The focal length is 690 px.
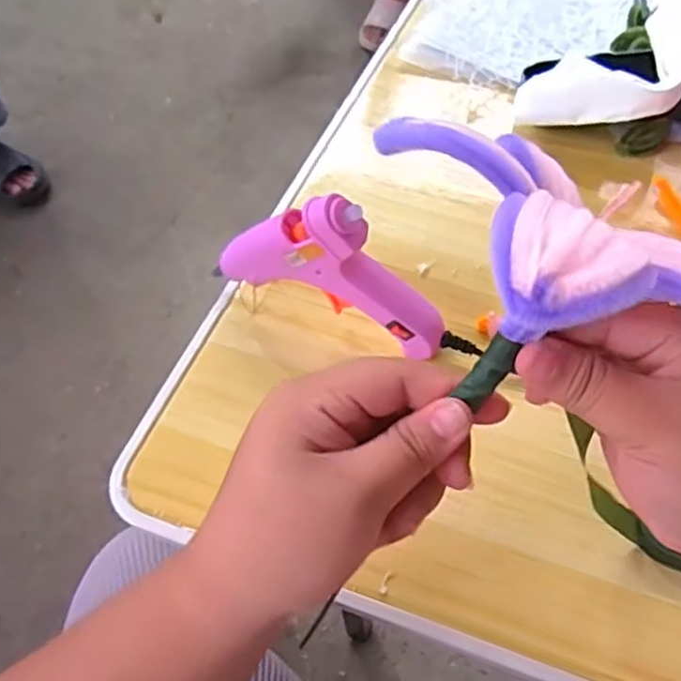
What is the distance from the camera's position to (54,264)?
145.1 cm

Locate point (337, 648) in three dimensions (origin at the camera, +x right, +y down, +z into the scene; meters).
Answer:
(-0.003, 0.454, 0.977)

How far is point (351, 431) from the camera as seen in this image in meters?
0.250

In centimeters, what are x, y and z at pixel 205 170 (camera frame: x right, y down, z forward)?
(-27.2, -34.6, 153.4)

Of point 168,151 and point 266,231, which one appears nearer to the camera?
point 266,231

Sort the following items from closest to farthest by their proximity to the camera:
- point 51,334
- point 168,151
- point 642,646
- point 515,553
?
point 642,646, point 515,553, point 51,334, point 168,151

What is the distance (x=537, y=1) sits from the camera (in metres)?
0.563

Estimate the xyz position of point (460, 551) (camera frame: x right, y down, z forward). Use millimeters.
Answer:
(61, 107, 335)

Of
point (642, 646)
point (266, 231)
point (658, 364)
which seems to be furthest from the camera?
point (266, 231)

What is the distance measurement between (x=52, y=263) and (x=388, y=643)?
3.229ft

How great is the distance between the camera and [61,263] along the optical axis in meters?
1.448

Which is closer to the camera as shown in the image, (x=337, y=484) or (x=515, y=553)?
(x=337, y=484)

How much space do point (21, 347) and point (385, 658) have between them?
882 millimetres

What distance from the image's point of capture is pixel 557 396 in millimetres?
229

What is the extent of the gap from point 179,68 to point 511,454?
1.586 meters

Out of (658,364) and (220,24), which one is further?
(220,24)

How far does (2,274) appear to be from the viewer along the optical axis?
1.450m

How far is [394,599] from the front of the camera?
1.064 feet

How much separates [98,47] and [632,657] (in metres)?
1.863

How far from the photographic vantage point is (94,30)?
1839 mm

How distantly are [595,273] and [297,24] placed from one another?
1.770 metres

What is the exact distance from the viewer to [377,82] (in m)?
0.543

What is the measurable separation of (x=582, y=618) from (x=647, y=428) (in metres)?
0.140
